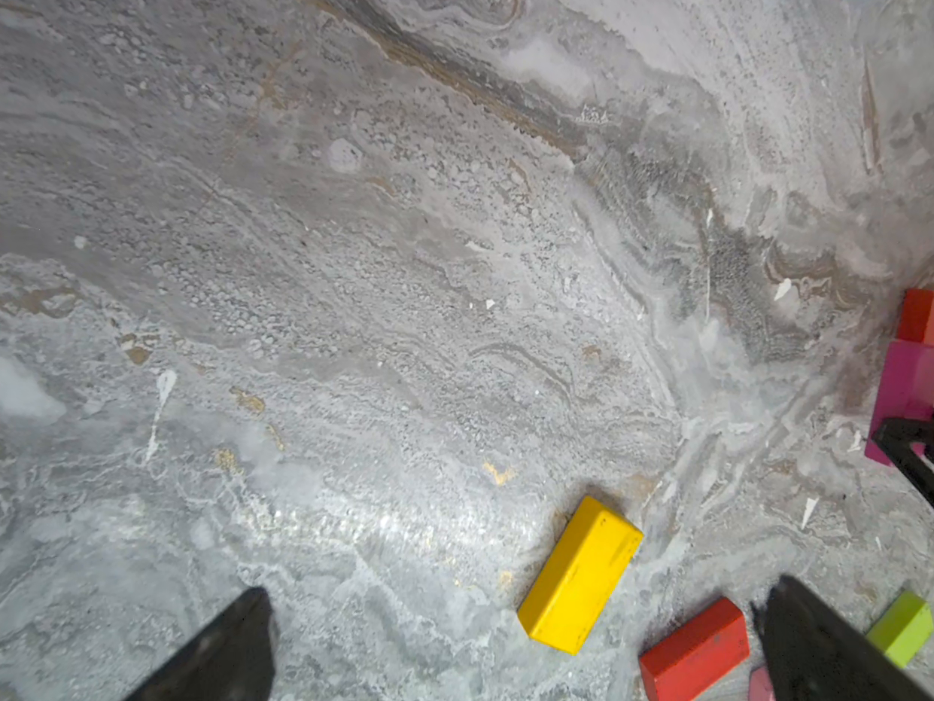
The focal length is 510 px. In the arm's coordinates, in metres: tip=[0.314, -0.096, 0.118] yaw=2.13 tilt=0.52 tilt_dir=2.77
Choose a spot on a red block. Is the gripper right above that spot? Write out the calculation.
Red block: at (707, 648)
Spot straight below the gripper: (405, 415)
Offset right in the image ≈ 0.147 m
Offset up in the image ≈ -0.137 m
Image right, in the arm's axes = (cos(yaw), sin(yaw)) = (cos(2.13), sin(2.13)) = (-0.531, 0.848)
Image up, in the arm's axes = (-sin(yaw), cos(yaw)) = (-0.848, -0.531)
Move = offset right × image right + offset up × image up = 0.147 × (-0.531, 0.848) + (-0.137) × (-0.848, -0.531) = (0.038, 0.197) m
Goal = tip + move = (0.314, -0.096) + (0.038, 0.197) = (0.352, 0.101) m
Length of the move = √(0.038² + 0.197²) = 0.201 m
Lined up (within 0.02 m)? 0.201 ≥ 0.02, so no
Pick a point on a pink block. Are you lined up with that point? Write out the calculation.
Pink block: at (912, 359)
Spot straight below the gripper: (405, 415)
Offset right in the image ≈ 0.268 m
Offset up in the image ≈ -0.003 m
Image right, in the arm's axes = (cos(yaw), sin(yaw)) = (cos(2.13), sin(2.13)) = (-0.531, 0.848)
Image up, in the arm's axes = (-sin(yaw), cos(yaw)) = (-0.848, -0.531)
Move = offset right × image right + offset up × image up = 0.268 × (-0.531, 0.848) + (-0.003) × (-0.848, -0.531) = (-0.140, 0.229) m
Goal = tip + move = (0.314, -0.096) + (-0.140, 0.229) = (0.174, 0.133) m
Length of the move = √((-0.140)² + 0.229²) = 0.268 m
Lined up (within 0.02 m)? 0.268 ≥ 0.02, so no
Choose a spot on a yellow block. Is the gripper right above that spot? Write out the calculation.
Yellow block: at (596, 547)
Spot straight below the gripper: (405, 415)
Offset right in the image ≈ 0.076 m
Offset up in the image ≈ -0.063 m
Image right, in the arm's axes = (cos(yaw), sin(yaw)) = (cos(2.13), sin(2.13)) = (-0.531, 0.848)
Image up, in the arm's axes = (-sin(yaw), cos(yaw)) = (-0.848, -0.531)
Move = offset right × image right + offset up × image up = 0.076 × (-0.531, 0.848) + (-0.063) × (-0.848, -0.531) = (0.013, 0.098) m
Goal = tip + move = (0.314, -0.096) + (0.013, 0.098) = (0.327, 0.002) m
Length of the move = √(0.013² + 0.098²) = 0.099 m
Lined up (within 0.02 m)? 0.099 ≥ 0.02, so no
